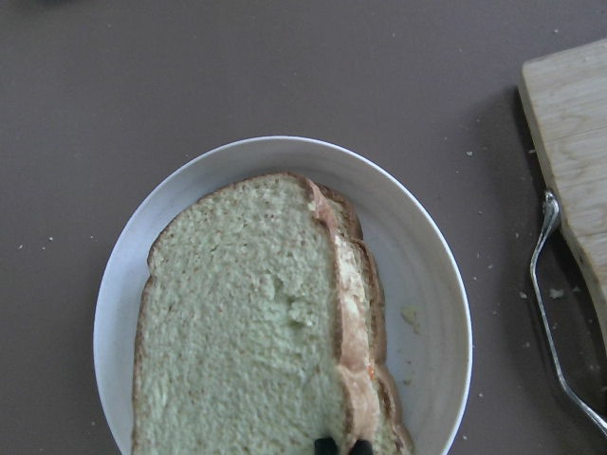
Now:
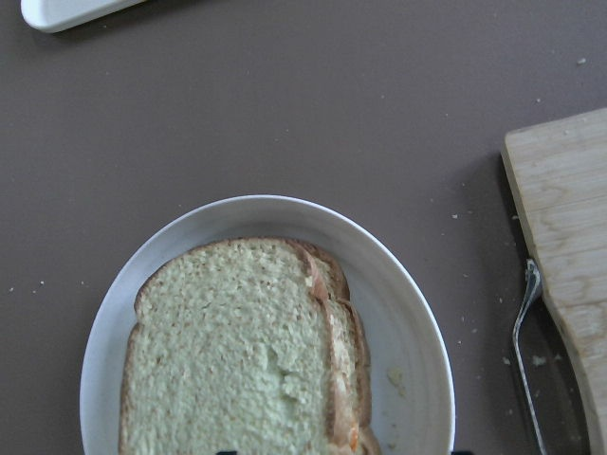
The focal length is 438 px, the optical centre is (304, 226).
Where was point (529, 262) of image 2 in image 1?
[547, 193]
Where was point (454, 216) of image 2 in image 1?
[469, 153]
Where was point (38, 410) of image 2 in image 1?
[52, 364]
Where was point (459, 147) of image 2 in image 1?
[473, 82]
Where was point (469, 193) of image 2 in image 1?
[483, 129]
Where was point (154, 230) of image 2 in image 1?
[161, 181]
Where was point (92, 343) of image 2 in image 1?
[104, 293]
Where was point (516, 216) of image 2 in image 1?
[533, 150]
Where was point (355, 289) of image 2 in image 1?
[368, 230]
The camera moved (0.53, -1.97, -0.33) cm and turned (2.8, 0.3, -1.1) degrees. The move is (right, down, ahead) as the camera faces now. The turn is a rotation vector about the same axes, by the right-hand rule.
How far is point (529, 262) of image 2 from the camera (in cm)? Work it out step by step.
Match in image 1: (547, 193)
Lens distortion: small
Without the rotation = (547, 193) rotated by (-2.8, -0.3, 1.1) degrees = (544, 219)
Parallax in y = 219 - 262 = -43 px
Pixels from centre = 219 - 226 = -7 px
Depth = (focal length × move down - pixels from centre × move ahead) / parallax = (438 × (-1.97) - (-7) × (-0.33)) / (-43) = (-862.86 - 2.31) / (-43) = -865.17 / (-43) = 20.1 cm
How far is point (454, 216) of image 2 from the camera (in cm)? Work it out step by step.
Match in image 1: (469, 153)
Lens distortion: small
Without the rotation = (469, 153) rotated by (-2.8, -0.3, 1.1) degrees = (466, 178)
Parallax in y = 178 - 216 = -38 px
Pixels from centre = 178 - 226 = -48 px
Depth = (focal length × move down - pixels from centre × move ahead) / parallax = (438 × (-1.97) - (-48) × (-0.33)) / (-38) = (-862.86 - 15.84) / (-38) = -878.7 / (-38) = 23.1 cm
